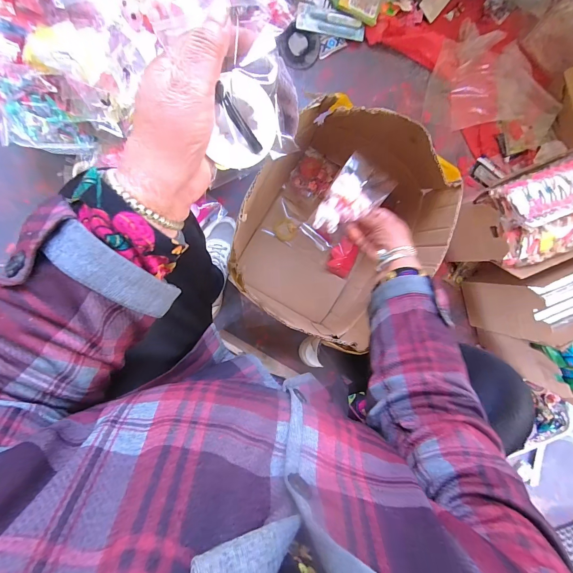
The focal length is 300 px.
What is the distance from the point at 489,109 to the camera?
752 millimetres

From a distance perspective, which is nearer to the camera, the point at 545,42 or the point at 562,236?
the point at 562,236

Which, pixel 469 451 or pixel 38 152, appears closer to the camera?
pixel 469 451

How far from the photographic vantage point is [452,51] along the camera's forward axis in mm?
721

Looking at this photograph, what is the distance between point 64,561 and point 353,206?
0.51 metres

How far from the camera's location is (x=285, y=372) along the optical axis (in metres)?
0.74

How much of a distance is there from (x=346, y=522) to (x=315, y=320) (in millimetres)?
589

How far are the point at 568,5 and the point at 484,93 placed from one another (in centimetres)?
27.8

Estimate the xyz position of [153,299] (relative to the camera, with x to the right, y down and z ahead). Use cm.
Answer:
(-10.3, 1.0, 23.4)

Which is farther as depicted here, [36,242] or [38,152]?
[38,152]

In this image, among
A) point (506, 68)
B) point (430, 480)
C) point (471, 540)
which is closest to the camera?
point (471, 540)

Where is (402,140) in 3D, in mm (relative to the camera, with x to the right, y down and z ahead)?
(203, -256, 532)

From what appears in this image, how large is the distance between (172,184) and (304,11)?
751 millimetres

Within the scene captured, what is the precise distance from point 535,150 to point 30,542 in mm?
1108

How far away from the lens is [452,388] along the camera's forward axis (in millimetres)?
301

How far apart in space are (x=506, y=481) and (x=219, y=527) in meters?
0.20

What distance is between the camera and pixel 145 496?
14.9 cm

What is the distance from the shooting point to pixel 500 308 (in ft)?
2.29

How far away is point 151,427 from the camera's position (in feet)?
0.64

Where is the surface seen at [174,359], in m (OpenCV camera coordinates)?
(-0.127, 0.083, 0.343)

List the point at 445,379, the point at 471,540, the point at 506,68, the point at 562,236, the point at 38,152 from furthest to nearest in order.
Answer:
the point at 506,68 → the point at 38,152 → the point at 562,236 → the point at 445,379 → the point at 471,540

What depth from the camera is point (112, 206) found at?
0.19m

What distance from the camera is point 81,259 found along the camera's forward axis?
194 millimetres
